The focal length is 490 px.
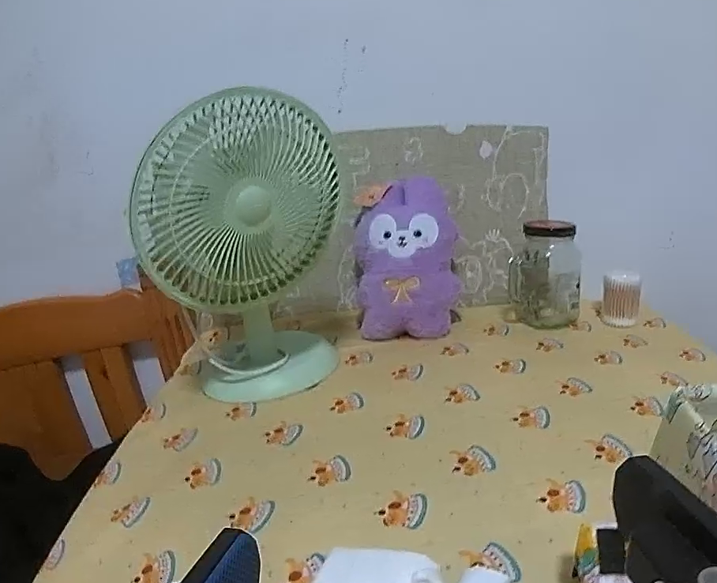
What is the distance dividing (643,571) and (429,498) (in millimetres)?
292

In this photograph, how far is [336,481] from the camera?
371 millimetres

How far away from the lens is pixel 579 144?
2.223ft

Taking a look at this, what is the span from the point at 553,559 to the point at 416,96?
24.51 inches

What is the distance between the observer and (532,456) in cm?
36.3

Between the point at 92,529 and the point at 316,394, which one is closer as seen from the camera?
the point at 92,529

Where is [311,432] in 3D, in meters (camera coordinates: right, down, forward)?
(-0.047, 0.132, 0.449)

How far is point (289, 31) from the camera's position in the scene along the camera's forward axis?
25.67 inches

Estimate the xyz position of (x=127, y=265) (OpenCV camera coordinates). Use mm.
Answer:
(-382, -59, 742)

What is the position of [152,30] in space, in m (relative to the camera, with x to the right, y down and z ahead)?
(-0.341, -0.427, 0.648)

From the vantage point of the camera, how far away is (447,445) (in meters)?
0.40

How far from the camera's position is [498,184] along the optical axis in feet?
2.31

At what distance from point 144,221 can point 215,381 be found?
0.23 meters

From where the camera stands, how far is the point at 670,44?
0.62 metres

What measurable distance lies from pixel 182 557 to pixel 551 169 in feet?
2.26

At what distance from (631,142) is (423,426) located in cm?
57.5

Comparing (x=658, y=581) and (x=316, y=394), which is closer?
(x=658, y=581)

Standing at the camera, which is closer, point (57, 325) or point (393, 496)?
point (393, 496)

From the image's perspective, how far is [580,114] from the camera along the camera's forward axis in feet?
2.18

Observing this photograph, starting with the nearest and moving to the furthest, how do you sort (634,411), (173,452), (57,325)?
(634,411), (173,452), (57,325)

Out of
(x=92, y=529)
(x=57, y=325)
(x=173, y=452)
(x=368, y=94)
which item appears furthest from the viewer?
(x=57, y=325)

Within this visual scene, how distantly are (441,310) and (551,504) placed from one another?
358 millimetres

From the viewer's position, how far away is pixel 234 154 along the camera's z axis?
0.44 metres
